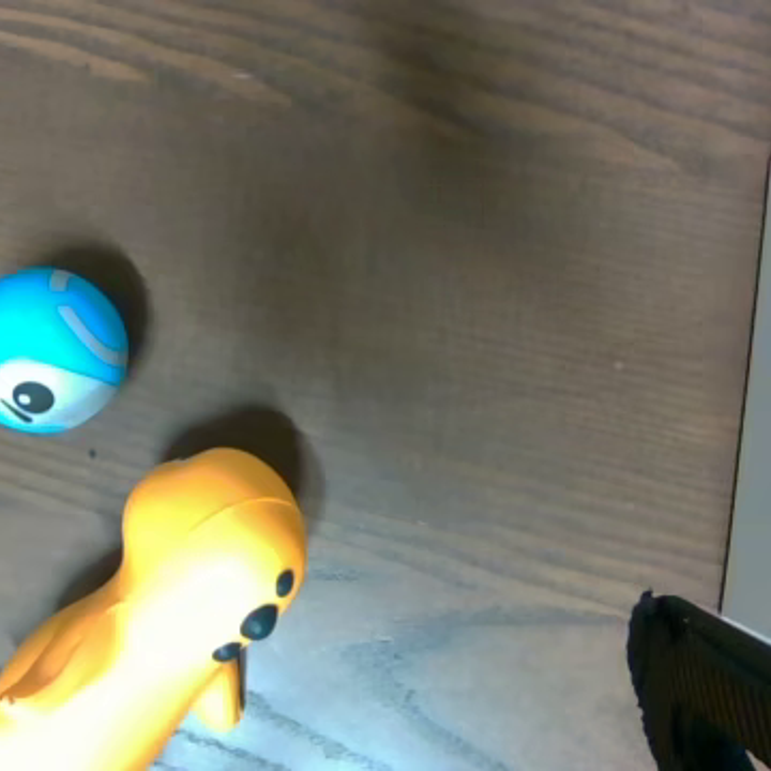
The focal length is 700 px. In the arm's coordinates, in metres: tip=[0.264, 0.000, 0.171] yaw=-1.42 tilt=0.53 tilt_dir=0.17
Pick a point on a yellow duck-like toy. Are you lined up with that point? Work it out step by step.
Yellow duck-like toy: at (127, 662)
Going straight down, the gripper lands at: (297, 520)
Offset right in the picture ≈ -0.052 m
Offset up in the picture ≈ -0.043 m
Picture right, in the arm's axes = (cos(yaw), sin(yaw)) = (cos(-1.42), sin(-1.42)) = (0.150, -0.989)
Picture up, in the arm's axes = (-sin(yaw), cos(yaw)) = (0.989, 0.150)
Move = offset right × picture right + offset up × picture up = -0.052 × (0.150, -0.989) + (-0.043) × (0.989, 0.150) = (-0.050, 0.045) m
New position = tip + move = (0.264, 0.000) + (-0.050, 0.045) = (0.214, 0.045) m
Length of the move = √((-0.050)² + 0.045²) = 0.067 m
Lined up (within 0.02 m)? 0.067 ≥ 0.02, so no
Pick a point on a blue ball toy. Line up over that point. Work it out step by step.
Blue ball toy: at (41, 341)
Going straight down, the gripper lands at: (297, 520)
Offset right in the picture ≈ -0.084 m
Offset up in the picture ≈ 0.057 m
Picture right, in the arm's axes = (cos(yaw), sin(yaw)) = (cos(-1.42), sin(-1.42)) = (0.150, -0.989)
Picture up, in the arm's axes = (-sin(yaw), cos(yaw)) = (0.989, 0.150)
Move = offset right × picture right + offset up × picture up = -0.084 × (0.150, -0.989) + 0.057 × (0.989, 0.150) = (0.044, 0.092) m
New position = tip + move = (0.264, 0.000) + (0.044, 0.092) = (0.308, 0.092) m
Length of the move = √(0.044² + 0.092²) = 0.102 m
Lined up before moving (within 0.02 m)? 0.102 ≥ 0.02, so no
